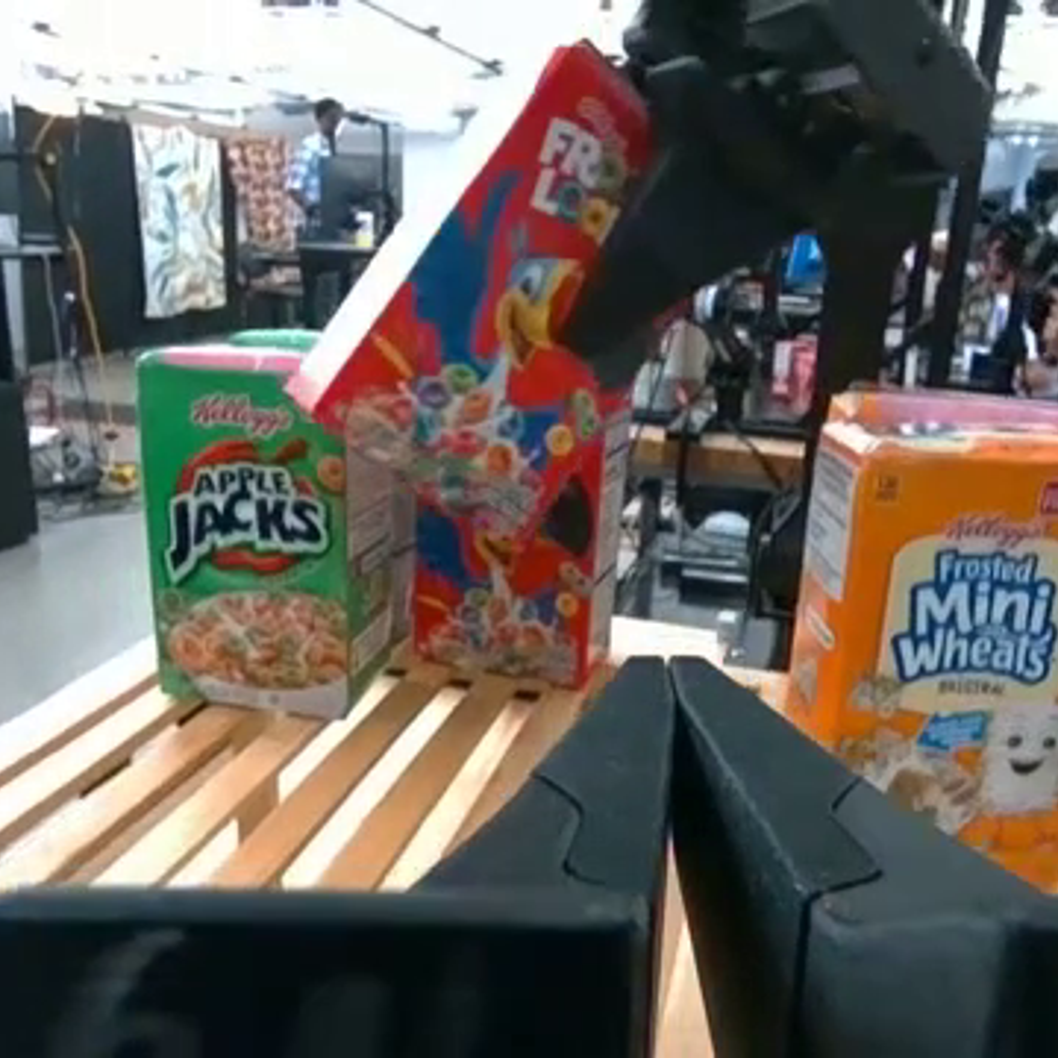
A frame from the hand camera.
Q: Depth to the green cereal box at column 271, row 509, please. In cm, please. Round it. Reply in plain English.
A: The distance between the lens and the green cereal box at column 271, row 509 is 31 cm.
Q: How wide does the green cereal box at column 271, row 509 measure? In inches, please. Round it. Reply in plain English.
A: Width-wise, the green cereal box at column 271, row 509 comes in at 3 in.
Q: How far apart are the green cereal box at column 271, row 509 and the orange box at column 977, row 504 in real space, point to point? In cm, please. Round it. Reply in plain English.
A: Between the green cereal box at column 271, row 509 and the orange box at column 977, row 504, the distance is 22 cm.
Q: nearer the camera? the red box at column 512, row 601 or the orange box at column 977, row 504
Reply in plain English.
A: Depth-wise, of the red box at column 512, row 601 and the orange box at column 977, row 504, the nearer is the orange box.
